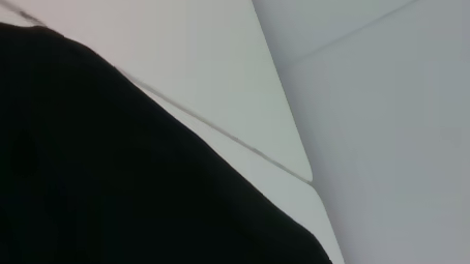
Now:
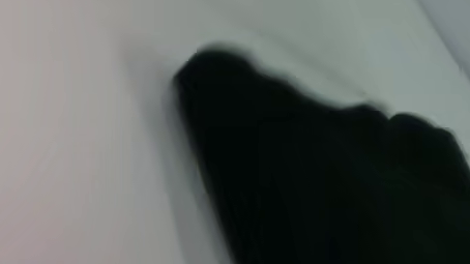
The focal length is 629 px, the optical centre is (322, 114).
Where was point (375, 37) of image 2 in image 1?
out of view
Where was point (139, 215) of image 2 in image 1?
out of view
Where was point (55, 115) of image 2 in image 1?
out of view
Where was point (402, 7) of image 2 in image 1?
out of view
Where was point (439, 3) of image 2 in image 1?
out of view
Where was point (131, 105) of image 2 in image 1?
out of view
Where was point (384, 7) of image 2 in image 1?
out of view
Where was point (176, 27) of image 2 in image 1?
out of view
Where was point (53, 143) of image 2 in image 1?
out of view
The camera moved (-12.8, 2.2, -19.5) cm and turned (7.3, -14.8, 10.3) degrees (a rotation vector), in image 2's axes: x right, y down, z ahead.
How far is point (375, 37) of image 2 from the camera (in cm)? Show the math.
In image 1: out of view, so can't triangulate
Estimated depth ≈ 70.1 cm
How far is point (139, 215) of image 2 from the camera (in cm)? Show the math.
In image 1: out of view, so can't triangulate
Estimated depth ≈ 22.5 cm
